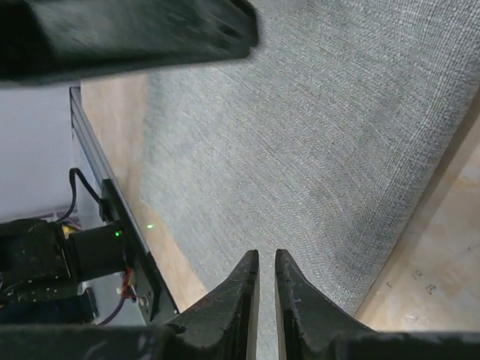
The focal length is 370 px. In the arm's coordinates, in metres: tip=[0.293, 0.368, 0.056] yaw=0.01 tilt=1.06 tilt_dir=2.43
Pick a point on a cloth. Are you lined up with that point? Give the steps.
Cloth: pixel (298, 136)
Spot straight below the gripper: (332, 238)
Error right in the picture ≈ -0.025 m
Error up in the picture ≈ 0.045 m
Picture right, in the arm's axes = (cos(yaw), sin(yaw)) = (cos(0.01), sin(0.01)) = (1.000, 0.010)
Picture up, in the arm's axes = (-sin(yaw), cos(yaw)) = (-0.010, 1.000)
Move = error right × picture right + error up × picture up = -0.025 × (1.000, 0.010) + 0.045 × (-0.010, 1.000) = (-0.025, 0.045) m
Goal = tip + move = (0.293, 0.368) + (-0.025, 0.045) = (0.268, 0.413) m
Distance to move = √((-0.025)² + 0.045²) = 0.051 m
Lined up (within 0.02 m)? 0.051 ≥ 0.02, so no
